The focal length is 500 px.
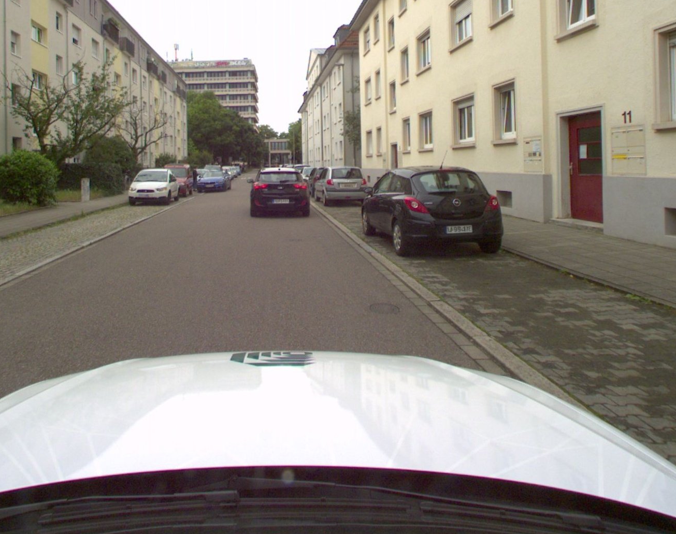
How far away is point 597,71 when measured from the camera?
962cm

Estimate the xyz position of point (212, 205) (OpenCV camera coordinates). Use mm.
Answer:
(-5115, -2349, 19598)

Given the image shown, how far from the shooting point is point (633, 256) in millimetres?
8030

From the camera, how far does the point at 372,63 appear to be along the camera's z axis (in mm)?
27741

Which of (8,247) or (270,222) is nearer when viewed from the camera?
(8,247)

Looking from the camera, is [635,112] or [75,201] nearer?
[635,112]

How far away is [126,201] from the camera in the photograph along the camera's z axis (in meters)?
21.4

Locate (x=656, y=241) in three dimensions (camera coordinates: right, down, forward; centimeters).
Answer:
(480, -49, 861)

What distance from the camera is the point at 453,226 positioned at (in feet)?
27.2

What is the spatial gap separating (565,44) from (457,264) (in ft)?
19.0

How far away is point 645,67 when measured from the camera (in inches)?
327

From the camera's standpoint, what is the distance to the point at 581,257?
26.6ft

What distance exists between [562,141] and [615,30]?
8.71 ft

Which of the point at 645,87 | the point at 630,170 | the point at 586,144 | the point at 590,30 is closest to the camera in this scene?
the point at 645,87

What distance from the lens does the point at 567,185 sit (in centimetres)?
1126

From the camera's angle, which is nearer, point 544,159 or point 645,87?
point 645,87

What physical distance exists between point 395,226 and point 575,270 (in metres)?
2.60

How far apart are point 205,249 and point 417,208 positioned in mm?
3818

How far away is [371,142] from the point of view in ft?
99.0

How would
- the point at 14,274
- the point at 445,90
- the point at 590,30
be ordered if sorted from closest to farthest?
the point at 14,274, the point at 590,30, the point at 445,90

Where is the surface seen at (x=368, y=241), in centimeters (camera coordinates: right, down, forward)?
(54, -54, 1053)

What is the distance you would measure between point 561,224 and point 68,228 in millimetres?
11872

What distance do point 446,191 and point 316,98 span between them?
164 ft
